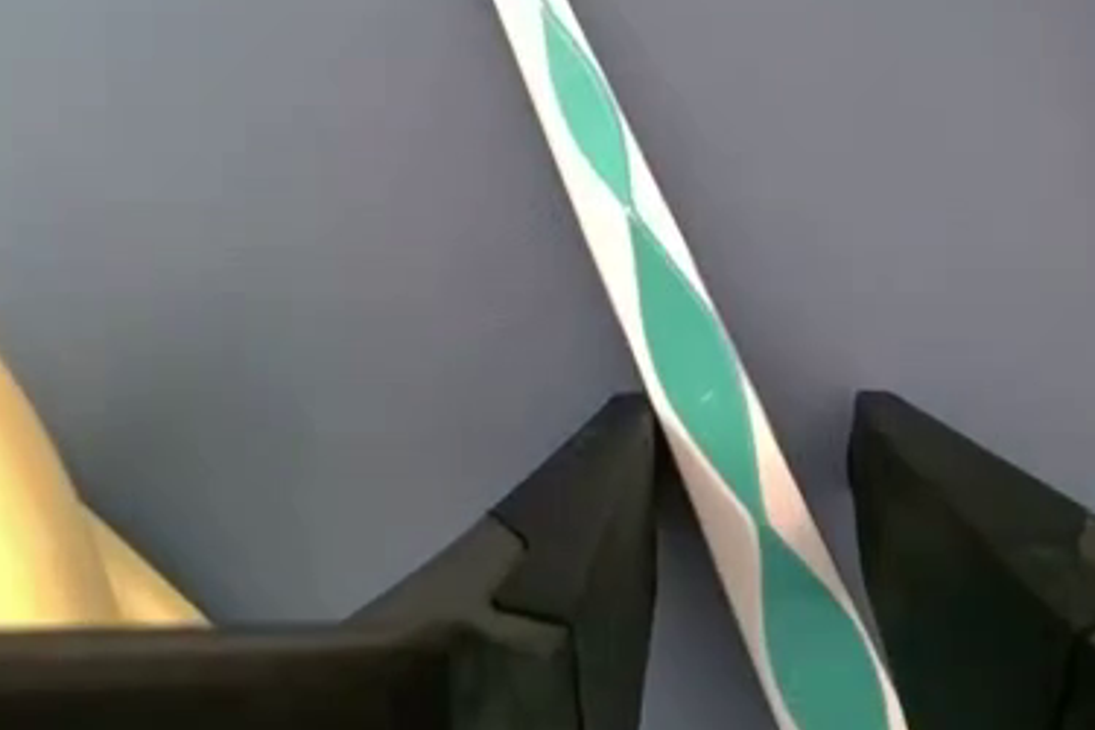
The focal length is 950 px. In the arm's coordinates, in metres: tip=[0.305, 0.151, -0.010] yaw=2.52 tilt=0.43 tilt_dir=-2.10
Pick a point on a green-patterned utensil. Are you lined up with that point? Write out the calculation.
Green-patterned utensil: at (667, 334)
Spot straight below the gripper: (751, 459)
Gap right in the picture ≈ -0.010 m
Gap up in the picture ≈ 0.014 m
Picture right, in the arm's axes = (cos(yaw), sin(yaw)) = (cos(2.52), sin(2.52)) = (-0.813, 0.582)
Picture up, in the arm's axes = (-sin(yaw), cos(yaw)) = (-0.582, -0.813)
Move = gap right × picture right + gap up × picture up = -0.010 × (-0.813, 0.582) + 0.014 × (-0.582, -0.813) = (0.000, -0.017) m
New position = tip + move = (0.305, 0.151) + (0.000, -0.017) = (0.305, 0.134) m
Length of the move = √(0.000² + (-0.017)²) = 0.017 m
Lined up (within 0.02 m)? 0.017 < 0.02, so yes
